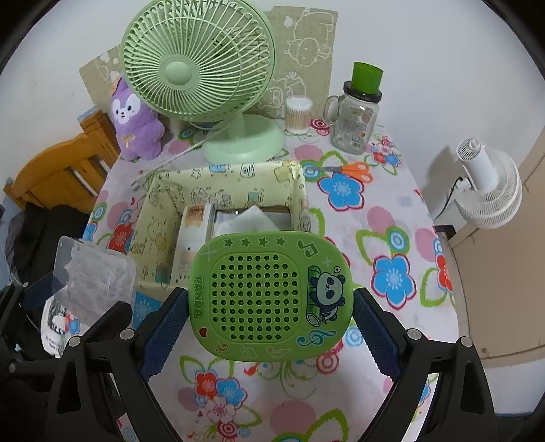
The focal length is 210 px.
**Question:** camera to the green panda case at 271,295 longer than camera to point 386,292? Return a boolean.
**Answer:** False

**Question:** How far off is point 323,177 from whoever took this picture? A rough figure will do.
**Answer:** ~14 in.

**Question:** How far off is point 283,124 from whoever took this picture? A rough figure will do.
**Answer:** ~17 in.

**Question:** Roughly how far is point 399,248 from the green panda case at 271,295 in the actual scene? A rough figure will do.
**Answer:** ~11 in.

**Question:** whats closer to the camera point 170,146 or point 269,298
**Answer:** Point 269,298.

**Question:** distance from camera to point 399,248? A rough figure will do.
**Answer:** ~11 in.

